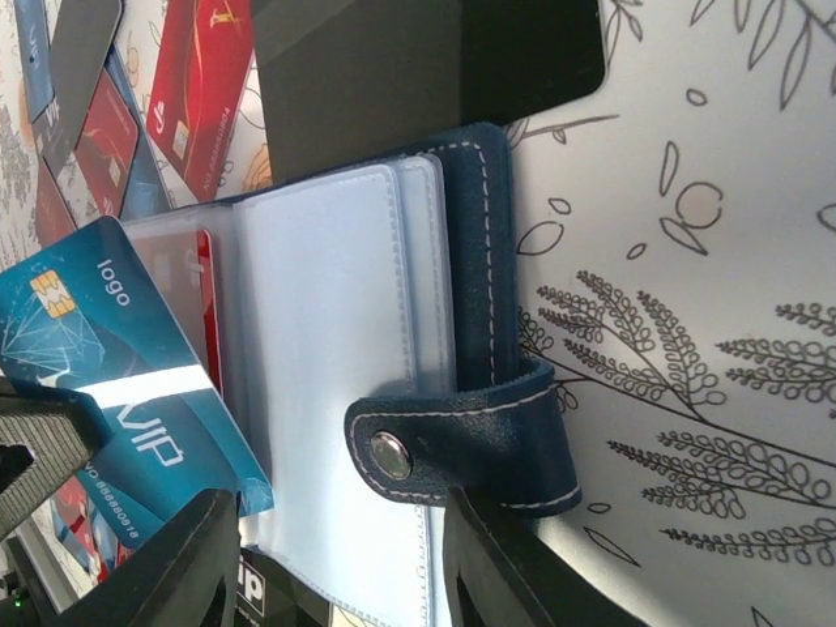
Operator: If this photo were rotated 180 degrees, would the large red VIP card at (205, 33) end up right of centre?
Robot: Yes
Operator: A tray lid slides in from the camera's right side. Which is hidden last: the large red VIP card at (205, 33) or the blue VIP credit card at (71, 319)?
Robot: The blue VIP credit card
